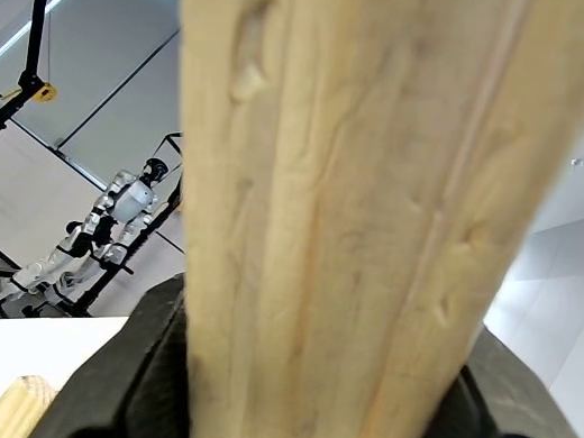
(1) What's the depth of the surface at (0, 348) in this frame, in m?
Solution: 0.595 meters
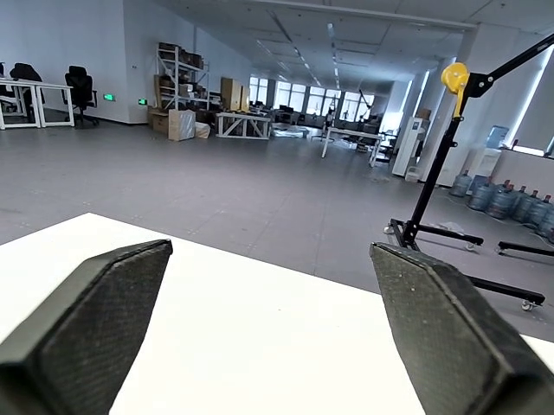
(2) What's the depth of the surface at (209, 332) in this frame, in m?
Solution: 0.308 meters
